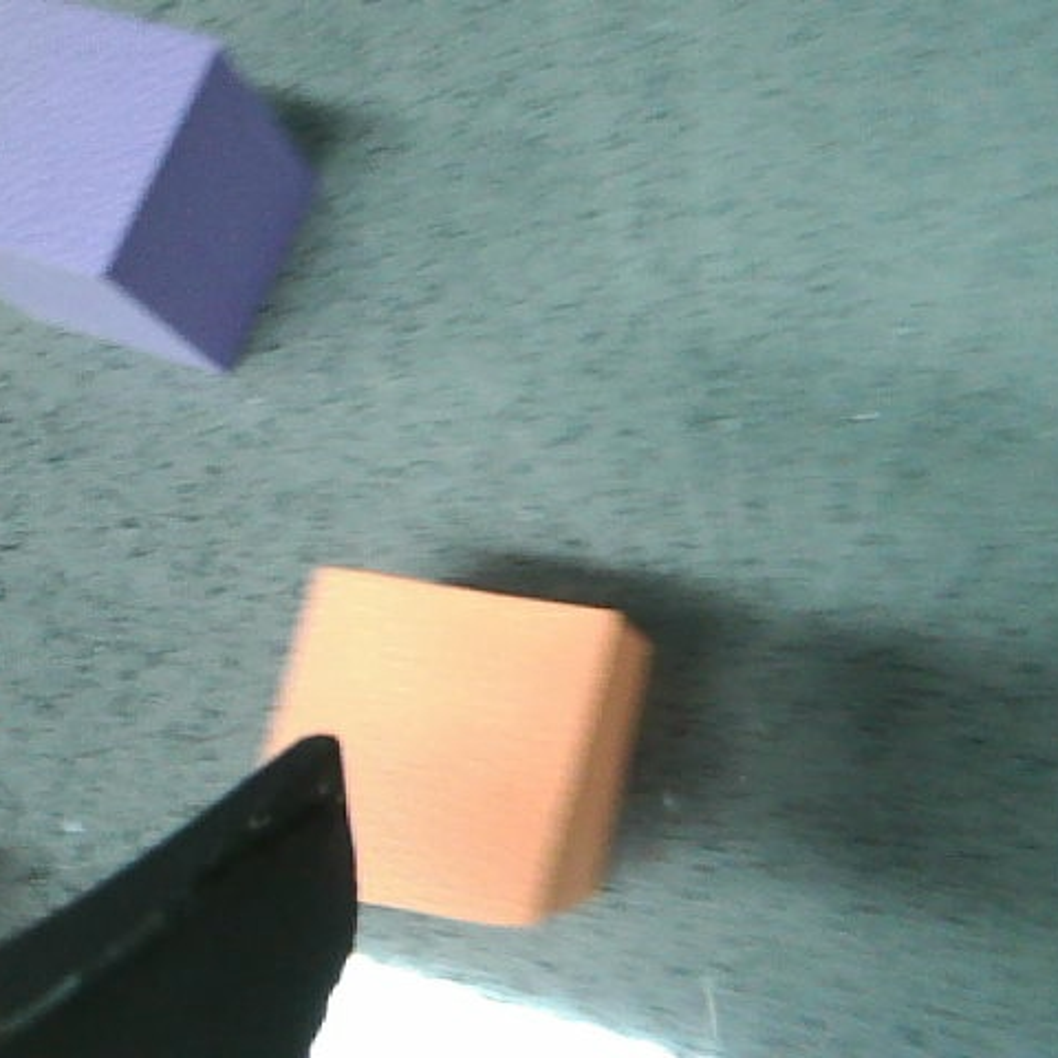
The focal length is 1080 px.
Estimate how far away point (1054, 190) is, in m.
0.290
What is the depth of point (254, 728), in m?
0.267
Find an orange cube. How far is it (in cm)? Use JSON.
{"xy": [481, 710], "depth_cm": 20.4}
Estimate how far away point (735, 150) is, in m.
0.298
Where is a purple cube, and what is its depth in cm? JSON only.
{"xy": [153, 188], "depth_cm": 23.6}
